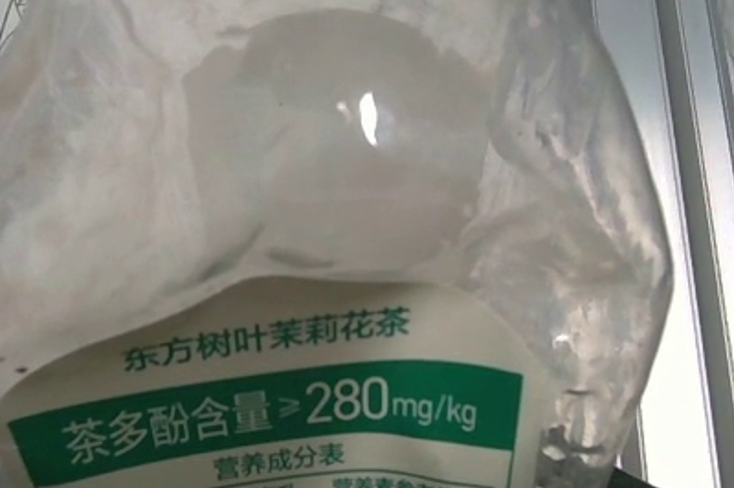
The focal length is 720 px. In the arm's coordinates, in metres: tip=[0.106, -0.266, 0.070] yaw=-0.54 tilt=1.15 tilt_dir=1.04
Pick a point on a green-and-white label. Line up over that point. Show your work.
Green-and-white label: at (278, 479)
Where the gripper would land: (325, 418)
Offset right in the picture ≈ -0.002 m
Offset up in the picture ≈ -0.022 m
Picture right, in the arm's axes = (cos(yaw), sin(yaw)) = (cos(-0.54), sin(-0.54)) = (0.858, -0.514)
Picture up, in the arm's axes = (-sin(yaw), cos(yaw)) = (0.514, 0.858)
Move = offset right × picture right + offset up × picture up = -0.002 × (0.858, -0.514) + (-0.022) × (0.514, 0.858) = (-0.013, -0.018) m
Target = tip + move = (0.106, -0.266) + (-0.013, -0.018) = (0.093, -0.284) m
Distance to move = √((-0.013)² + (-0.018)²) = 0.022 m
Already lined up (within 0.02 m)? 0.022 ≥ 0.02, so no
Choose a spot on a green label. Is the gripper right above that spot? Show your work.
Green label: at (400, 406)
Where the gripper would land: (325, 418)
Offset right in the picture ≈ 0.009 m
Offset up in the picture ≈ -0.015 m
Picture right, in the arm's axes = (cos(yaw), sin(yaw)) = (cos(-0.54), sin(-0.54)) = (0.858, -0.514)
Picture up, in the arm's axes = (-sin(yaw), cos(yaw)) = (0.514, 0.858)
Move = offset right × picture right + offset up × picture up = 0.009 × (0.858, -0.514) + (-0.015) × (0.514, 0.858) = (0.000, -0.017) m
Target = tip + move = (0.106, -0.266) + (0.000, -0.017) = (0.106, -0.283) m
Distance to move = √(0.000² + (-0.017)²) = 0.017 m
Lined up (within 0.02 m)? 0.017 < 0.02, so yes
